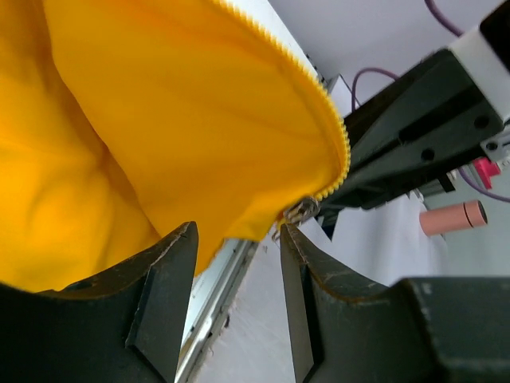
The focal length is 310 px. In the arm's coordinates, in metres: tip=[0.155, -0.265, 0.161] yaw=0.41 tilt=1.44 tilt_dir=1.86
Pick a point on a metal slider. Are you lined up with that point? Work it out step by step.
Metal slider: pixel (301, 210)
Going straight down, the gripper lands at: (114, 280)
Offset right in the picture ≈ 0.035 m
Offset up in the picture ≈ 0.018 m
Picture right, in the arm's axes = (cos(yaw), sin(yaw)) = (cos(0.41), sin(0.41)) = (0.917, 0.399)
Picture up, in the arm's axes = (-sin(yaw), cos(yaw)) = (-0.399, 0.917)
Move = offset right * picture right + offset up * picture up = 0.035 * (0.917, 0.399) + 0.018 * (-0.399, 0.917) = (0.025, 0.030) m
New position = tip + move = (0.155, -0.265) + (0.025, 0.030) = (0.180, -0.235) m
Distance to move = sqrt(0.025^2 + 0.030^2) = 0.039 m
Lined up (within 0.02 m)? 0.039 >= 0.02, so no
